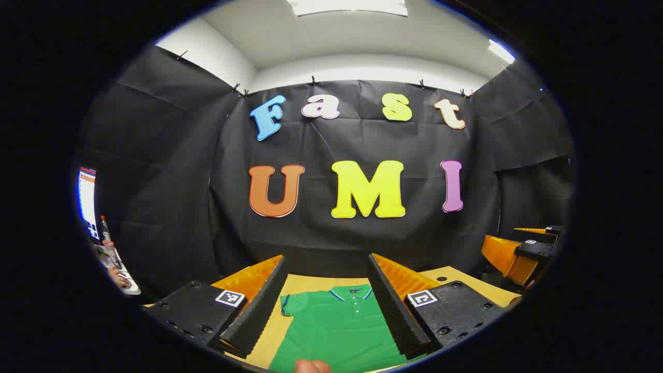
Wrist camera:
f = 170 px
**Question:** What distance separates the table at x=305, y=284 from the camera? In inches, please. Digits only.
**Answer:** 23.6

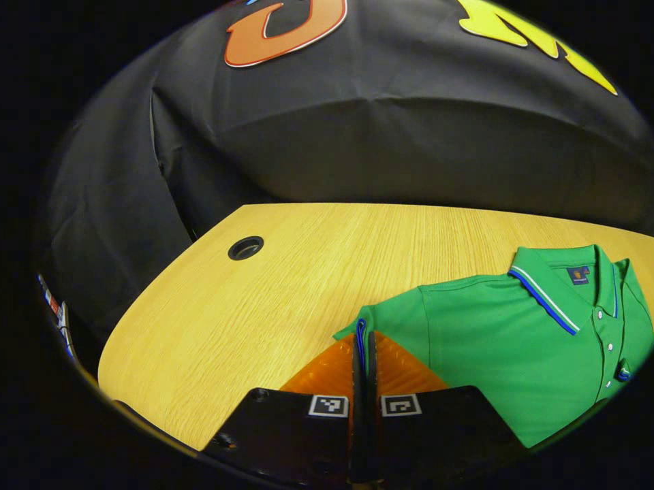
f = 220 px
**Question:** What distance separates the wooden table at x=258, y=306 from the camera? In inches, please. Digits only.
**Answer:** 7.1

